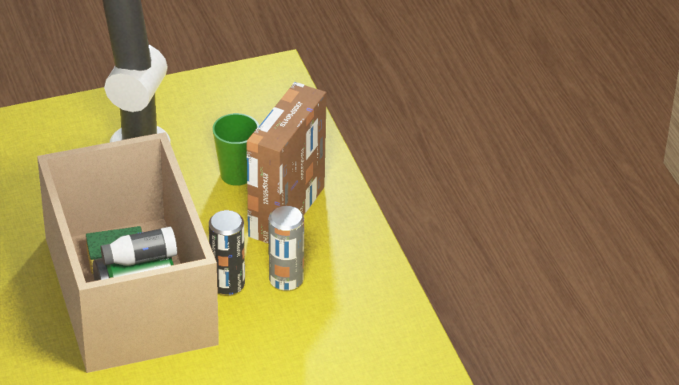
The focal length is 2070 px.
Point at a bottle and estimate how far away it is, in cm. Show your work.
Pixel: (140, 248)
Edges: (102, 255), (174, 241)
Size in the image = sqrt((174 - 102)^2 + (255 - 241)^2) = 73 px
Physical size: about 10.8 cm
Depth = focal length * physical size / size in the image = 2070 * 10.8 / 73 = 306.2 cm
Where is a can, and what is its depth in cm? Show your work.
Pixel: (228, 251)
Edges: (213, 253), (244, 252)
Size in the image = sqrt((244 - 213)^2 + (253 - 252)^2) = 31 px
Physical size: about 4.7 cm
Depth = focal length * physical size / size in the image = 2070 * 4.7 / 31 = 313.8 cm
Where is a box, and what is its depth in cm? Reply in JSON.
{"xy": [287, 157], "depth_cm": 314.2}
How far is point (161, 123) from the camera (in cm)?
345.7
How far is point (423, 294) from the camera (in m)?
3.168
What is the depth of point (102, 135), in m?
3.431
